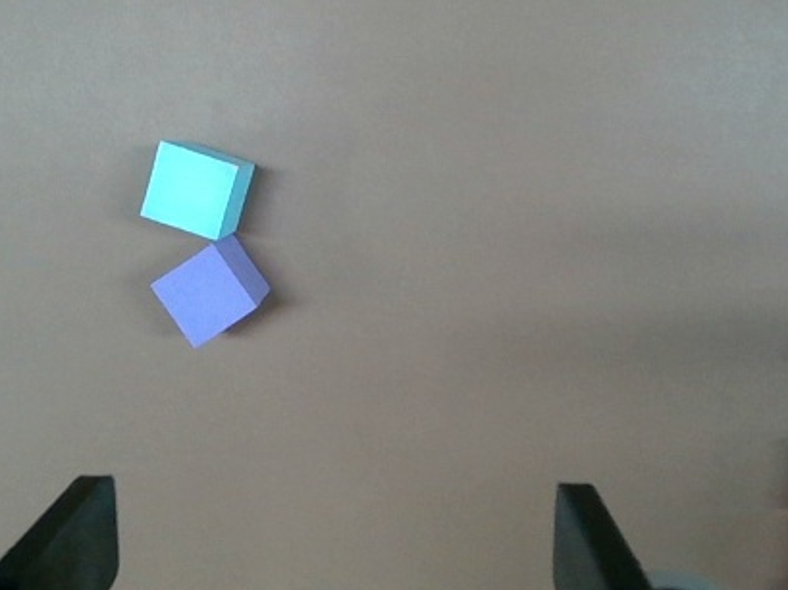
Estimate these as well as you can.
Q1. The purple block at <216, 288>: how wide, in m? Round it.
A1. 0.07

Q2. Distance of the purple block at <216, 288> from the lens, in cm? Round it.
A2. 56

